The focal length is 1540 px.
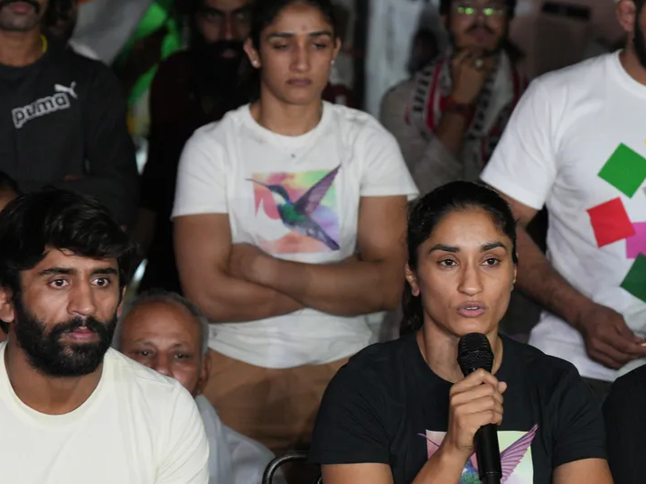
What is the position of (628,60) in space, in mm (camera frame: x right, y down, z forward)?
(878, -524, 4414)

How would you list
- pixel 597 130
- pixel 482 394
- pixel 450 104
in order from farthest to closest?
1. pixel 450 104
2. pixel 597 130
3. pixel 482 394

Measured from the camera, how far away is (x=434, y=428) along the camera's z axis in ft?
11.1

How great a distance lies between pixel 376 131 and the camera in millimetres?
4667

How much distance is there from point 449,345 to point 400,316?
1634mm

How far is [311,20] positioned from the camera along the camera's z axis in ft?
15.0

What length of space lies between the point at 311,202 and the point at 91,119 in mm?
859

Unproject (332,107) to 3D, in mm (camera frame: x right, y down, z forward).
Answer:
(28, -410, 4733)

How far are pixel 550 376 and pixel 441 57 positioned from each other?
96.1 inches

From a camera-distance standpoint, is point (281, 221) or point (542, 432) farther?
point (281, 221)

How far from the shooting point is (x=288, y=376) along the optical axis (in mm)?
4614

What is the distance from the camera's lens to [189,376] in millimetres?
4424

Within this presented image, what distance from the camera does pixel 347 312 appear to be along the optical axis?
453 centimetres

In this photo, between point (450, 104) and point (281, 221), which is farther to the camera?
point (450, 104)

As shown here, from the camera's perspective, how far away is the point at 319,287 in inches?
175

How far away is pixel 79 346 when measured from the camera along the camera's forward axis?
3314 millimetres

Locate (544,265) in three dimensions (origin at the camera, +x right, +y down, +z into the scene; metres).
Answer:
(0.63, 0.07, 4.36)

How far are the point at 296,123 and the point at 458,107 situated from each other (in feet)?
3.29

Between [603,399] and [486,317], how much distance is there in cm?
81

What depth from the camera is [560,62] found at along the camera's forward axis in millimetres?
6115

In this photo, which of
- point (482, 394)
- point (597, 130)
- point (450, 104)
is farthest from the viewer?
point (450, 104)

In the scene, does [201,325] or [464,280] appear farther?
[201,325]

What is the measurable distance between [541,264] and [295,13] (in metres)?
1.03
